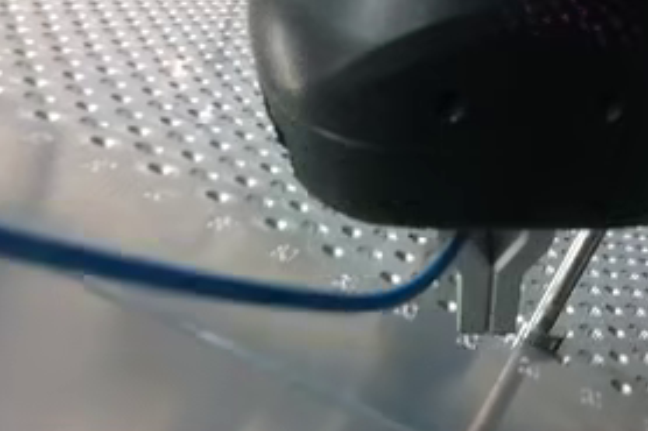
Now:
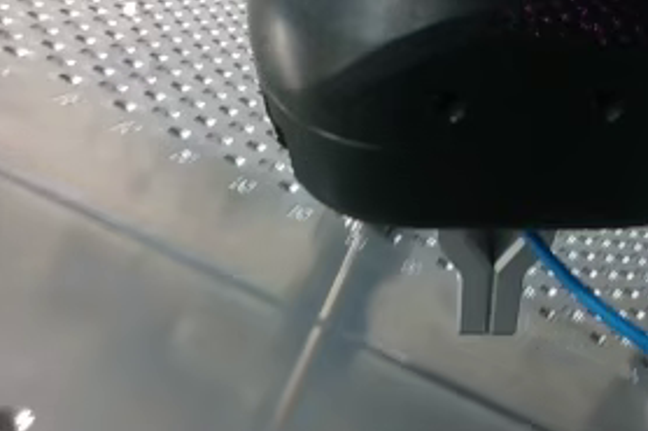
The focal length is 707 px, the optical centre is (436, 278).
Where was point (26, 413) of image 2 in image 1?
out of view
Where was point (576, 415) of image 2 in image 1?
out of view
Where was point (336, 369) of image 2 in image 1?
out of view
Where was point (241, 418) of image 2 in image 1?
out of view
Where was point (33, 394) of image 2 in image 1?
out of view
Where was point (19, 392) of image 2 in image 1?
out of view
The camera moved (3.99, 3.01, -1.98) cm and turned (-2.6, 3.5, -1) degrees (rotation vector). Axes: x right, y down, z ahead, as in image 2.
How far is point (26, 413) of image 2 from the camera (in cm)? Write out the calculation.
Match in image 1: out of view, so can't triangulate
Depth ≈ 11.8 cm
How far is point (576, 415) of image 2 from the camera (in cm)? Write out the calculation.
Match in image 1: out of view, so can't triangulate
Depth ≈ 19.8 cm
